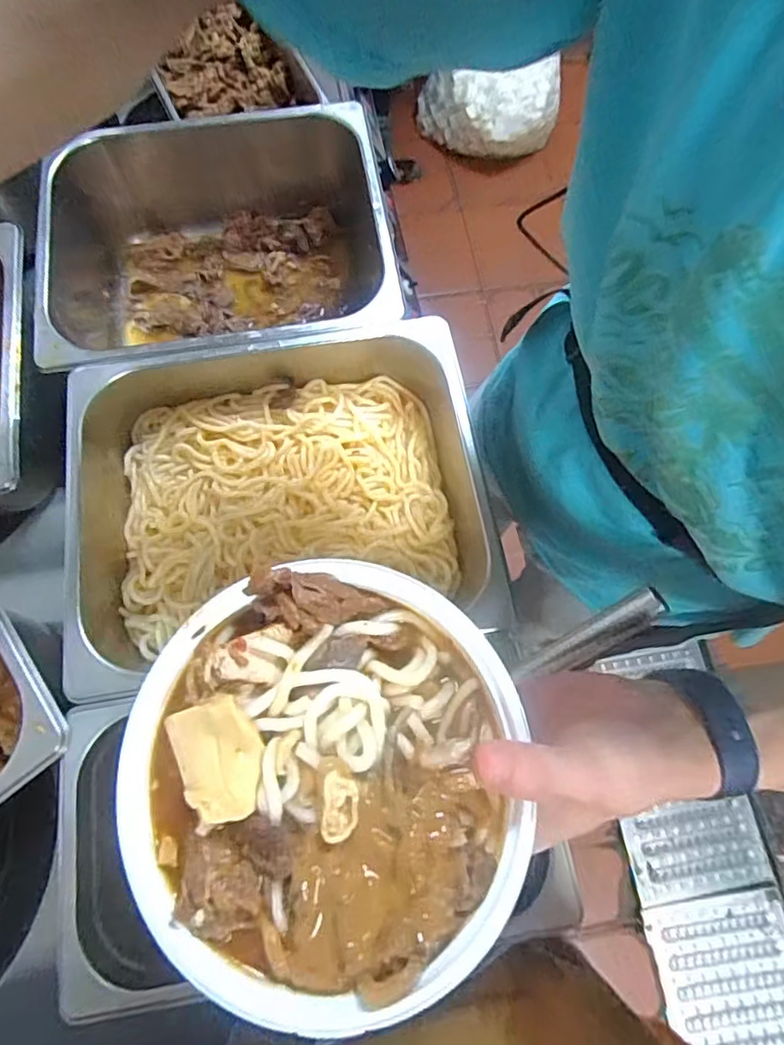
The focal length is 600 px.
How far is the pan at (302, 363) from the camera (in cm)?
50.1
